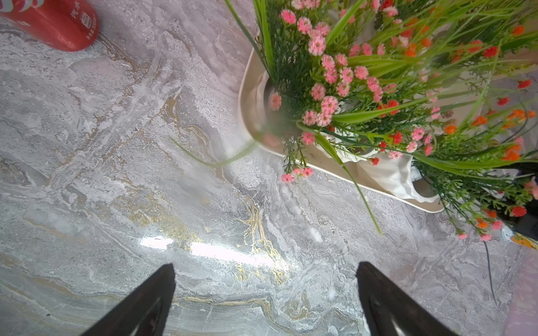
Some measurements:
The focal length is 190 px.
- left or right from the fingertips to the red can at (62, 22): left
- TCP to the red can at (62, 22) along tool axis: 146 mm
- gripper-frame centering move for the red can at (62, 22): 187 mm left and 119 mm up
